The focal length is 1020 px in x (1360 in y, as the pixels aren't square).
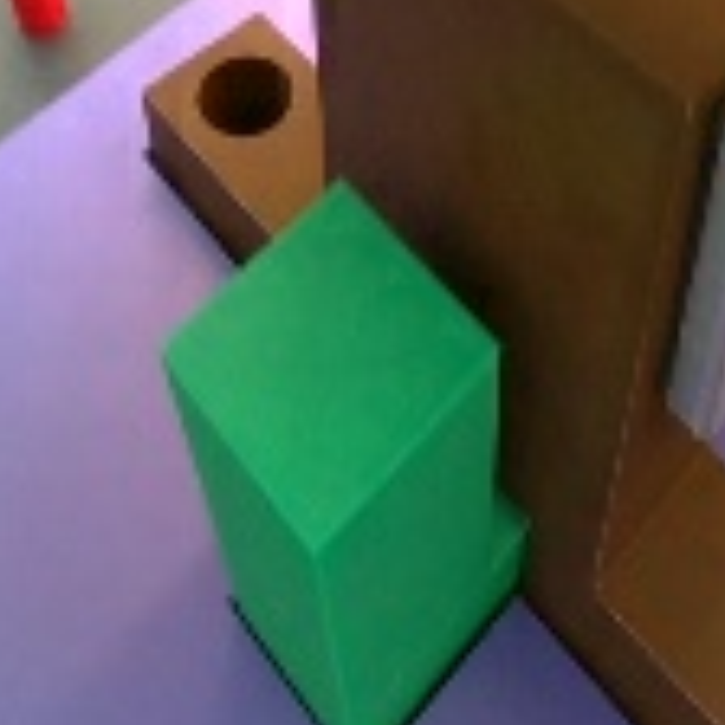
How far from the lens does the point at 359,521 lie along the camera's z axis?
0.12m

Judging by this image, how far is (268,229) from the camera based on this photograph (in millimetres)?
201

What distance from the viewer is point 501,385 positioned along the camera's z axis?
155mm

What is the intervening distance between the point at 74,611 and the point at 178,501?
0.85 inches

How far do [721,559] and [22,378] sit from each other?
0.421 feet

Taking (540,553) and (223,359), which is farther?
(540,553)

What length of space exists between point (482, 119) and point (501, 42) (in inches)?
0.43

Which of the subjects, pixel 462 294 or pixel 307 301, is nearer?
pixel 307 301

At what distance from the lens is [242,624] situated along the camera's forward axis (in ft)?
0.56

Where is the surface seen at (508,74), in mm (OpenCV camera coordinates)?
(18, -27, 124)

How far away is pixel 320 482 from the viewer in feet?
0.39

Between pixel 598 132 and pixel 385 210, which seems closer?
pixel 598 132

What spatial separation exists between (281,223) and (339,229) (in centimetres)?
6.9

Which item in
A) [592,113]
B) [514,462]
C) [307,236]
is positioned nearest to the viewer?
[592,113]

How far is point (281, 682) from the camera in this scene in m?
0.16

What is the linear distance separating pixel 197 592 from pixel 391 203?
5.9 centimetres

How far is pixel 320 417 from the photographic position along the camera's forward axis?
0.12 metres

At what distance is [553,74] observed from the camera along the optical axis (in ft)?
0.39

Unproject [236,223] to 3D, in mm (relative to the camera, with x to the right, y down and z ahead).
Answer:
(-25, -21, 207)

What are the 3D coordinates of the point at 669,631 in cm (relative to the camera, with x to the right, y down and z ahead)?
(4.8, 3.2, 15.5)

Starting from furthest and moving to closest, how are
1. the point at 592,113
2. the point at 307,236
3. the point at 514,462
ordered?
the point at 514,462, the point at 307,236, the point at 592,113

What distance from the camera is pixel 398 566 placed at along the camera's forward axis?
0.432 ft

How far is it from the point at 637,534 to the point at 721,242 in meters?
0.06
